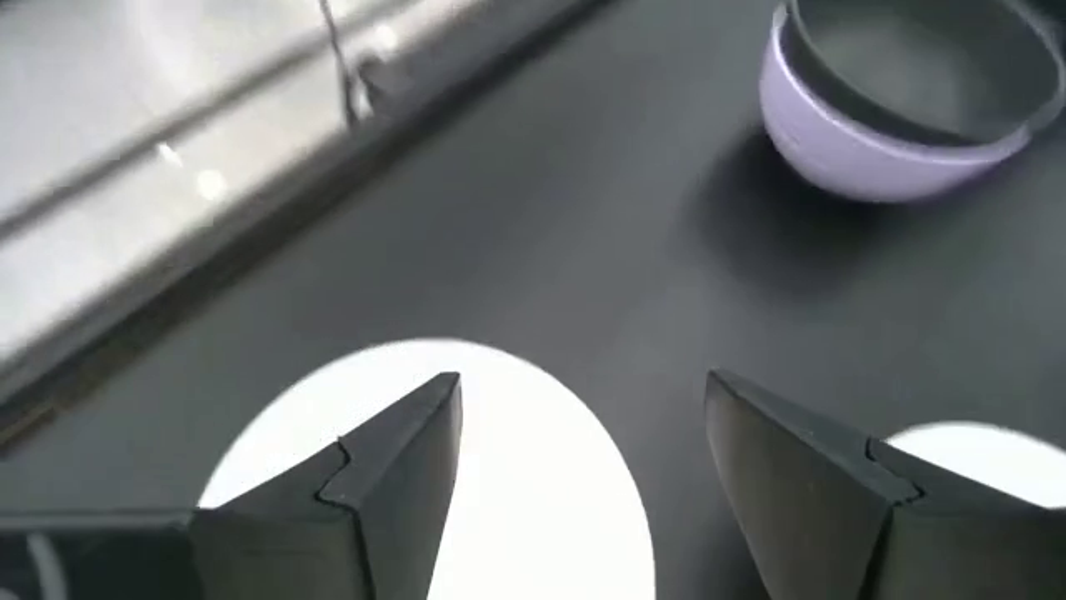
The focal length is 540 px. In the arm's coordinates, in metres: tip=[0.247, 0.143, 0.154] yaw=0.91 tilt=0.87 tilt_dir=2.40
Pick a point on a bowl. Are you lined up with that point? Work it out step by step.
Bowl: at (883, 154)
Spot straight below the gripper: (528, 518)
Gap right in the picture ≈ 0.189 m
Gap up in the picture ≈ 0.179 m
Picture right, in the arm's axes = (cos(yaw), sin(yaw)) = (cos(0.91), sin(0.91)) = (0.614, 0.790)
Picture up, in the arm's axes = (-sin(yaw), cos(yaw)) = (-0.790, 0.614)
Move = gap right × picture right + gap up × picture up = 0.189 × (0.614, 0.790) + 0.179 × (-0.790, 0.614) = (-0.025, 0.259) m
Goal = tip + move = (0.247, 0.143) + (-0.025, 0.259) = (0.222, 0.402) m
Distance to move = √((-0.025)² + 0.259²) = 0.260 m
Lined up (within 0.02 m)? 0.260 ≥ 0.02, so no
